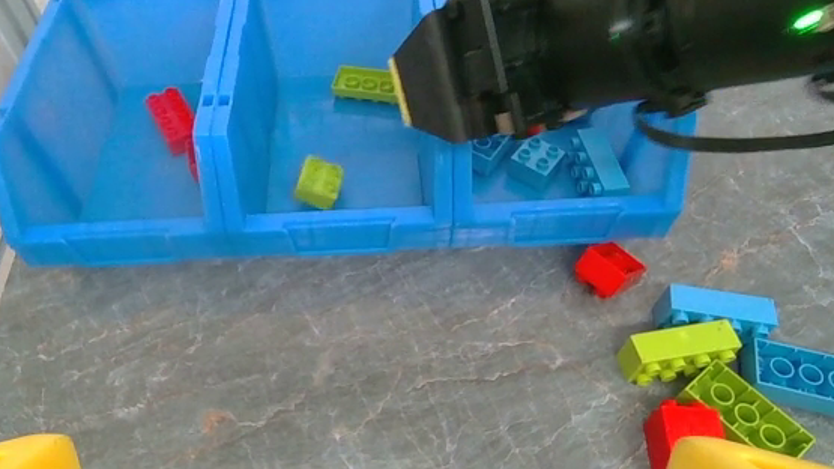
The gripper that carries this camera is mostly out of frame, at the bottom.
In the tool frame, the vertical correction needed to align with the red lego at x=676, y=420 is 163mm down.
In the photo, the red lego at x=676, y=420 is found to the right of the gripper.
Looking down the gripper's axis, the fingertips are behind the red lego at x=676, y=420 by 191mm.
